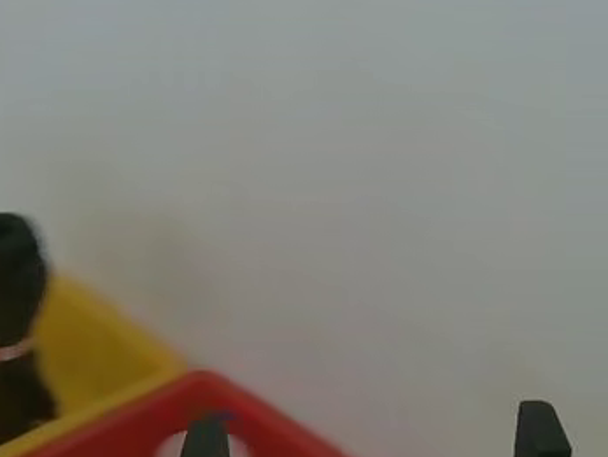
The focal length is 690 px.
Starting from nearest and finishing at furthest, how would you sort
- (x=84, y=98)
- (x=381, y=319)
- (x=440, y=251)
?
1. (x=440, y=251)
2. (x=381, y=319)
3. (x=84, y=98)

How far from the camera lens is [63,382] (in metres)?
0.514

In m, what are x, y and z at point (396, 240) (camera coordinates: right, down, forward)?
(0.051, 0.007, 0.379)

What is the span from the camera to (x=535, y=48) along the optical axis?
307 millimetres

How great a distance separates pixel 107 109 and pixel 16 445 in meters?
0.235

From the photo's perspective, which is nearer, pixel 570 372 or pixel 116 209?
pixel 570 372

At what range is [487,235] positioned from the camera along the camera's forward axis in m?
0.343

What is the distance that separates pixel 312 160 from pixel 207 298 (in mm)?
140

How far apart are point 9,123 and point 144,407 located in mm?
275

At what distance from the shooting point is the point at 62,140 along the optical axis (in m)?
0.533

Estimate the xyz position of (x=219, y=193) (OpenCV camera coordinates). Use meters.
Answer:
(-0.054, -0.022, 0.453)

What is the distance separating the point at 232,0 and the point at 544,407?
1.040ft

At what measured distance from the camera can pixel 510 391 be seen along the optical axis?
1.164 ft

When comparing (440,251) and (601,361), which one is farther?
(440,251)

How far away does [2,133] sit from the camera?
57.3cm

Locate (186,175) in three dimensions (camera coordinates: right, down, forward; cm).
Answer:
(-7.7, -3.4, 46.7)

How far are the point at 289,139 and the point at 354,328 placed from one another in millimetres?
119

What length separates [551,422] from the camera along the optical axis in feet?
0.524

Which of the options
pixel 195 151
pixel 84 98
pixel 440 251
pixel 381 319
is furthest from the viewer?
pixel 84 98

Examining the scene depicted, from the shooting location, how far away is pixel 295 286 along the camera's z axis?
1.425 feet

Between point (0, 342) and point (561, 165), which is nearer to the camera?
point (561, 165)

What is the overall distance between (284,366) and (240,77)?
0.187 m

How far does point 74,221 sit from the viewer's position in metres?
0.549
